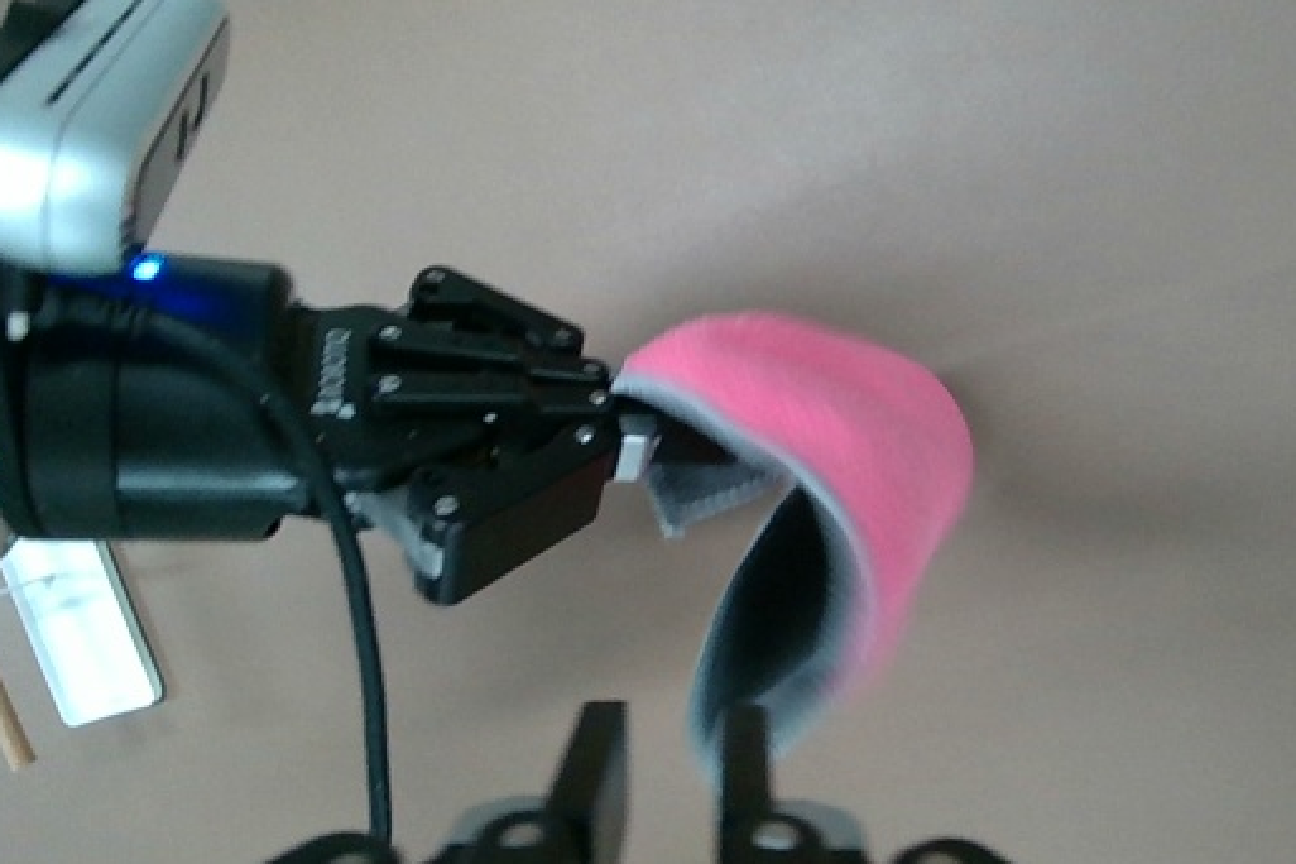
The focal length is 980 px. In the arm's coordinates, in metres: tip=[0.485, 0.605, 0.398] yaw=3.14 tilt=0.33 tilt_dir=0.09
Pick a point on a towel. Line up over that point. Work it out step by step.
Towel: pixel (824, 496)
Spot straight below the gripper: (863, 526)
Offset right in the picture ~ -0.012 m
Offset up in the picture ~ 0.009 m
Picture right, in the arm's axes = (cos(yaw), sin(yaw)) = (cos(3.14), sin(3.14)) = (-1.000, 0.002)
Picture up, in the arm's axes = (-sin(yaw), cos(yaw)) = (-0.002, -1.000)
Move = offset right * picture right + offset up * picture up = -0.012 * (-1.000, 0.002) + 0.009 * (-0.002, -1.000) = (0.012, -0.009) m
Target = tip + move = (0.485, 0.605) + (0.012, -0.009) = (0.497, 0.596) m
Distance to move = sqrt(0.012**2 + (-0.009)**2) = 0.015 m
Lined up before the move (within 0.02 m)? 0.015 < 0.02, so yes
